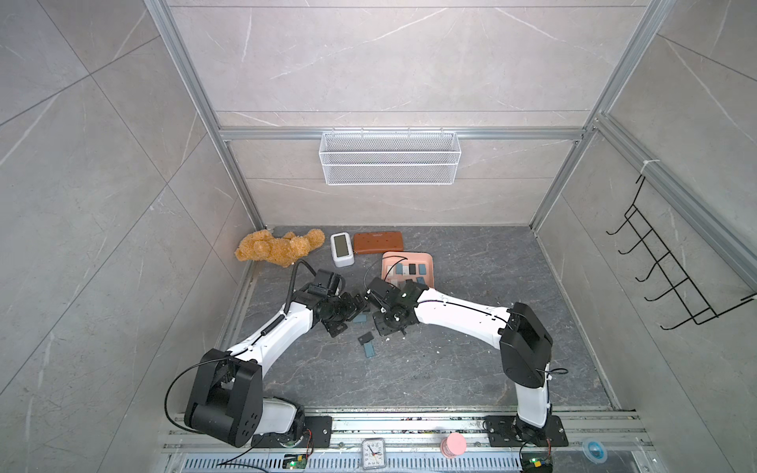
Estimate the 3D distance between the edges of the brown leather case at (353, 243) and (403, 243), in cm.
20.3
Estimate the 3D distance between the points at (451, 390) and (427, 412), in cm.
8.9
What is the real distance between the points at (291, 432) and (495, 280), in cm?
80.5
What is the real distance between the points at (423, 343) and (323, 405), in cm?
34.1
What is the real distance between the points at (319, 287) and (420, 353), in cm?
40.0
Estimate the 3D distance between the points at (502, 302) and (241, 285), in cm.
97.5
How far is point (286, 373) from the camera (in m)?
0.86
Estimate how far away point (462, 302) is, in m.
0.56
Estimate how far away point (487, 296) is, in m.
1.02
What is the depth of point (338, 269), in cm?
109.5
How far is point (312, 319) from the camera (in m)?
0.61
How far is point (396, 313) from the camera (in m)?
0.62
